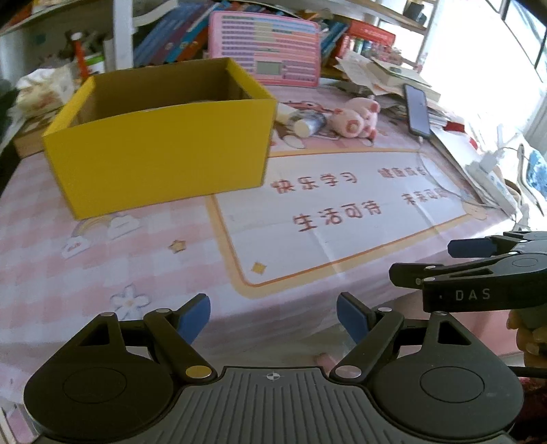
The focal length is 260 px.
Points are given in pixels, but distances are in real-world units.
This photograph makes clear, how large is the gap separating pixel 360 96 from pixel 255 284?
71.9 cm

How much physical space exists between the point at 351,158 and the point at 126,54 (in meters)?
0.573

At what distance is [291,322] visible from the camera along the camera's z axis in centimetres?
24.4

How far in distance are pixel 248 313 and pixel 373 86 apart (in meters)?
0.639

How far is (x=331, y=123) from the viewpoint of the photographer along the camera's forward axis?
1.474 feet

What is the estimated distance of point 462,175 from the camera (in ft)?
1.609

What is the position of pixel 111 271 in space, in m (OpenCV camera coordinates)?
(-0.159, 0.035, 0.213)

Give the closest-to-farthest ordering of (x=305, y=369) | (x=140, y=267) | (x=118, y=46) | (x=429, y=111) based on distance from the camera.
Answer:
(x=305, y=369), (x=140, y=267), (x=118, y=46), (x=429, y=111)

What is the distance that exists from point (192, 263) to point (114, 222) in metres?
0.111

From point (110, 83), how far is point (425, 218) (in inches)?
21.40

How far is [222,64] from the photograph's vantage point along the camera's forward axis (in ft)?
1.137

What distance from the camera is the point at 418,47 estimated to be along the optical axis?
0.623 meters

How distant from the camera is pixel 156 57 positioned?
0.515m

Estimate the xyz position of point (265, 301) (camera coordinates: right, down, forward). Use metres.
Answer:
(-0.008, 0.059, 0.225)

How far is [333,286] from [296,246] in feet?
0.189

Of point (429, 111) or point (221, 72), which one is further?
point (429, 111)

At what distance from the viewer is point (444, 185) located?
429mm

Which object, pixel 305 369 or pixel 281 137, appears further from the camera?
pixel 281 137

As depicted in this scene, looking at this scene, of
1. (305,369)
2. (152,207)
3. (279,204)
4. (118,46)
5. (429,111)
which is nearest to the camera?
(305,369)

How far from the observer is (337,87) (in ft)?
2.286

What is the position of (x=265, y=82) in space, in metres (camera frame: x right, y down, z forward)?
(-0.025, -0.409, 0.592)

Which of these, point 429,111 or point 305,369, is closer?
point 305,369

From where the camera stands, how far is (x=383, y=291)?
27.7 cm
